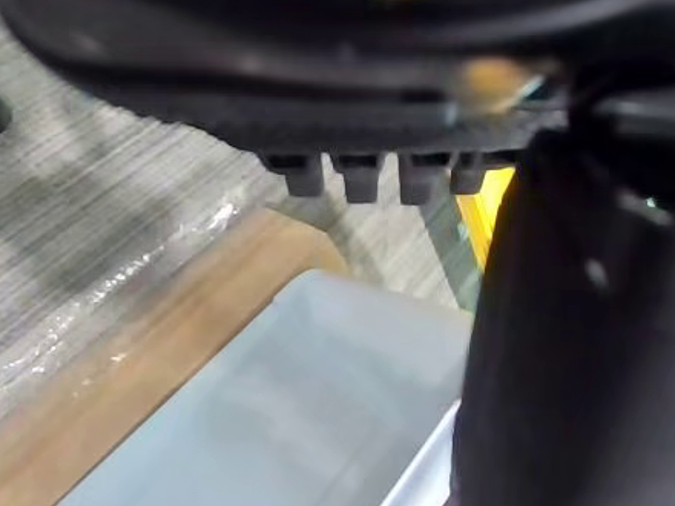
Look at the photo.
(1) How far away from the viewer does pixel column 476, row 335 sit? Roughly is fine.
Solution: 62 mm
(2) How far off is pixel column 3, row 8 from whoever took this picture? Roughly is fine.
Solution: 49 mm
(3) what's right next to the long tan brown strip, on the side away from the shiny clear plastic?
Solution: A pale blue-grey flat-looking object is right next to it.
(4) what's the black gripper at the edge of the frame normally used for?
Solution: gripping and picking things up
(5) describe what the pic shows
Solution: A close-up past a dark gripper with a row of small blocky teeth, looking at a tan brown strip, a pale blue-grey object and shiny clear plastic over a grey streaked surface, with a bit of yellow behind.
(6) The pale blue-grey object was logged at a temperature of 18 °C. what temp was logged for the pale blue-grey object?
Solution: 18 °C
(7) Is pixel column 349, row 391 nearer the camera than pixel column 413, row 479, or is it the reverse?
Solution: pixel column 413, row 479
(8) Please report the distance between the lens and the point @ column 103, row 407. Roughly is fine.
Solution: 563 mm
